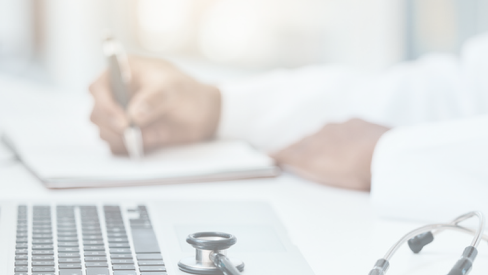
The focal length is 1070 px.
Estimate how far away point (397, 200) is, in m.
0.860
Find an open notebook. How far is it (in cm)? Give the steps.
Location: (108, 169)
Edges: (4, 142), (276, 169)
Span in pixels = sqrt((276 - 4)^2 + (169 - 142)^2) = 273 px
Actual span: about 27.5 cm
Depth = focal length * actual span / span in pixels = 1070 * 27.5 / 273 = 107.8 cm
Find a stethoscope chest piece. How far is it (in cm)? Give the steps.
Location: (208, 250)
Edges: (177, 265), (235, 243)
Span in pixels = sqrt((235 - 177)^2 + (265 - 243)^2) = 62 px
Actual span: about 4.1 cm
Depth = focal length * actual span / span in pixels = 1070 * 4.1 / 62 = 70.8 cm
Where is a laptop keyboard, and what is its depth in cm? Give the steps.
Location: (85, 244)
Edges: (17, 241), (160, 250)
Span in pixels = sqrt((160 - 17)^2 + (250 - 241)^2) = 143 px
Actual span: about 9.9 cm
Depth = focal length * actual span / span in pixels = 1070 * 9.9 / 143 = 74.1 cm
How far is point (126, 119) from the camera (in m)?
1.085
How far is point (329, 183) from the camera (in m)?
0.990
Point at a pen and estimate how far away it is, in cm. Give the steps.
Location: (121, 89)
Edges: (109, 31), (136, 159)
Span in pixels = sqrt((136 - 109)^2 + (159 - 31)^2) = 131 px
Actual span: about 13.4 cm
Depth = focal length * actual span / span in pixels = 1070 * 13.4 / 131 = 109.5 cm
